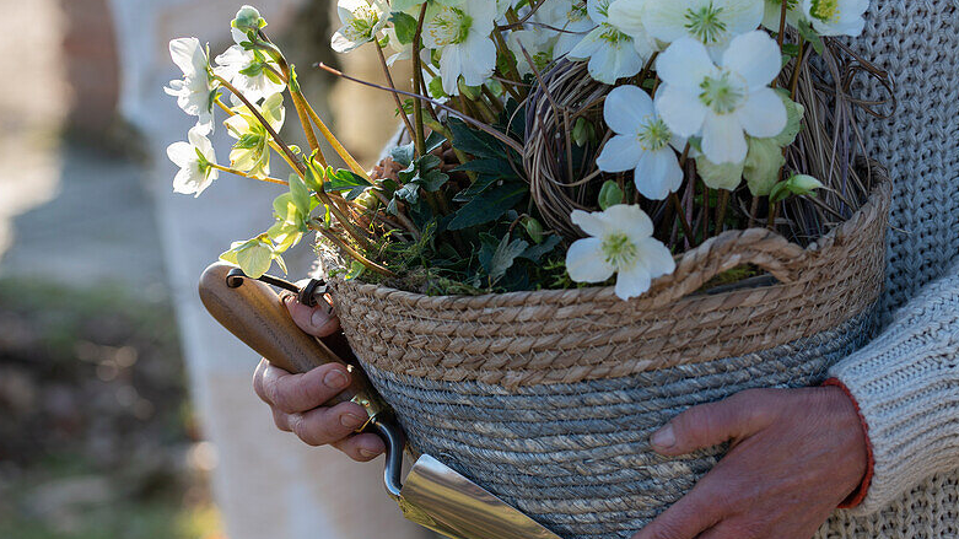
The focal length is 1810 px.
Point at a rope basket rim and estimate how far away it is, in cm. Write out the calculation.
Pixel: (675, 283)
Edge pixels: (330, 278), (885, 214)
Apparent size = √((885 − 330)² + (278 − 214)²) = 559 px
True size ≈ 25.7 cm
Depth = focal length × true size ÷ apparent size = 1810 × 25.7 ÷ 559 = 83.2 cm
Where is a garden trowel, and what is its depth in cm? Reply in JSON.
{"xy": [427, 474], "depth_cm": 92.4}
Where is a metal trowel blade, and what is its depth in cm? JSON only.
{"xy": [508, 538], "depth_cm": 92.7}
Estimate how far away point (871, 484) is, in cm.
92.7
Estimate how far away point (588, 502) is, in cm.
90.1
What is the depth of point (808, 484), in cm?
90.4
